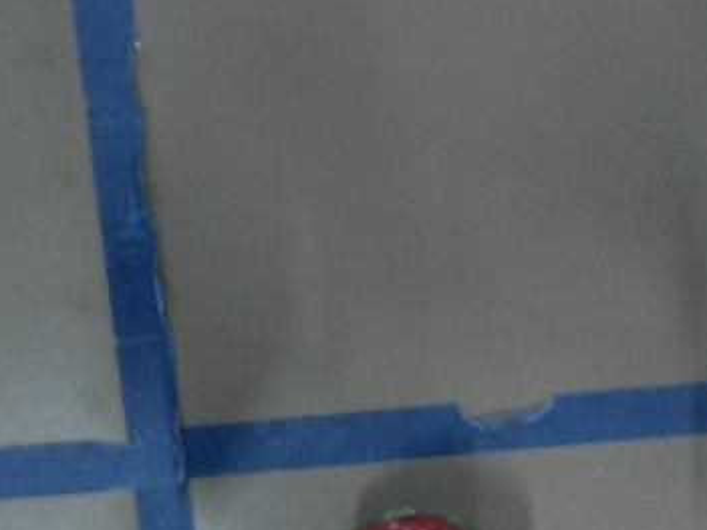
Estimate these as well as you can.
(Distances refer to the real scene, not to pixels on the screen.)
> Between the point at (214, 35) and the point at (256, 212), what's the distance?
I get 1.2 in.
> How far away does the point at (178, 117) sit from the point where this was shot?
Somewhere near 6.0 in.
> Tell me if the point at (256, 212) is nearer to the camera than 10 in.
Yep
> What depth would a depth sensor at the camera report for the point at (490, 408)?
I'd estimate 6.5 in.
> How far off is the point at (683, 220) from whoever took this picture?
About 6.3 in from the camera.
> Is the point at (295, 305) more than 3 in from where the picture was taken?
Yep
